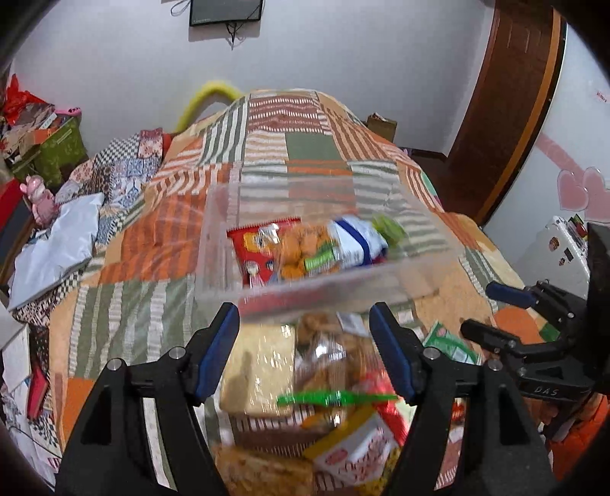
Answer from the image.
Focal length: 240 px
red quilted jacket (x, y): not in the image
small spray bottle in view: N
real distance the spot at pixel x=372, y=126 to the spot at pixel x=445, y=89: 1.00 m
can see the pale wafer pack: Y
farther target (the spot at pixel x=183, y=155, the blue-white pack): the spot at pixel x=183, y=155
